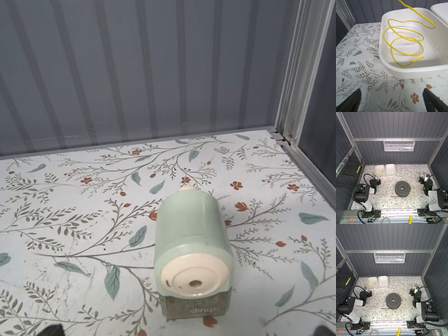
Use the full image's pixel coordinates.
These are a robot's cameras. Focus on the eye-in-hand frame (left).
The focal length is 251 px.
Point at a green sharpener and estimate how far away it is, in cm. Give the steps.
Pixel: (193, 234)
Edge pixels: (154, 255), (231, 248)
Apparent size = sqrt((231 - 154)^2 + (255 - 248)^2) = 77 px
True size: about 5.1 cm
Distance = focal length * true size / apparent size = 251 * 5.1 / 77 = 16.6 cm
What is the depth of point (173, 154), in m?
0.405
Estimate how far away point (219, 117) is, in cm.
47.5
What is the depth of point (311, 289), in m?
0.229
